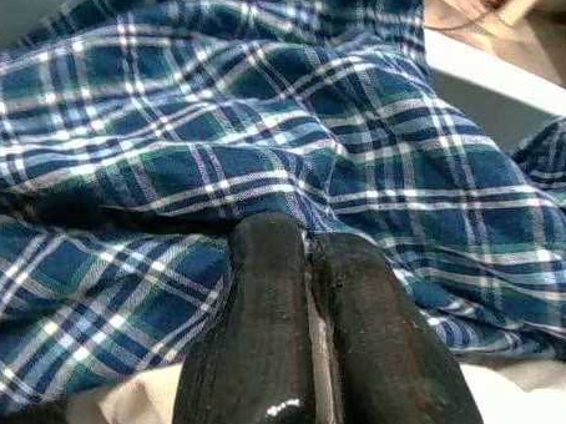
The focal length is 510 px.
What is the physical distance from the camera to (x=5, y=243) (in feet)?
0.36

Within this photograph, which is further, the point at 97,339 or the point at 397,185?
the point at 397,185

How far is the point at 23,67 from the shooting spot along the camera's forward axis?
12.6 cm

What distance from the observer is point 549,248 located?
0.12m

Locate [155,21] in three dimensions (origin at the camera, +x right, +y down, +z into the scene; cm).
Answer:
(-3.8, -5.7, 15.0)

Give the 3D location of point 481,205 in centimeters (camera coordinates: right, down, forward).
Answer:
(4.9, -0.2, 12.6)

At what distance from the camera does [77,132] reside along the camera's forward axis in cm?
12.0

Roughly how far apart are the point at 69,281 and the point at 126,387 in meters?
0.03

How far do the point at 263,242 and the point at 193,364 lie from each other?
23 mm

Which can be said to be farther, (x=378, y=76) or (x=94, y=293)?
(x=378, y=76)

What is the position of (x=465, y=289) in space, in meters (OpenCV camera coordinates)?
(0.045, 0.019, 0.128)

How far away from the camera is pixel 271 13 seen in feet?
0.49

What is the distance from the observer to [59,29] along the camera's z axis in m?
0.15

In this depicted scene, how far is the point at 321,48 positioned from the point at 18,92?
8.2cm

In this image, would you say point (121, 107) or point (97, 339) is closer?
point (97, 339)

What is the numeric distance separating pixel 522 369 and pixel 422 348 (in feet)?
0.29

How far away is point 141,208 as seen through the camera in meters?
0.11

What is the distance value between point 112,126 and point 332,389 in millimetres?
90

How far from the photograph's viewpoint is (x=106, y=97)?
0.13m

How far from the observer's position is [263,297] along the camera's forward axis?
0.07 meters

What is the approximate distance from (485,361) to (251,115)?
89 mm
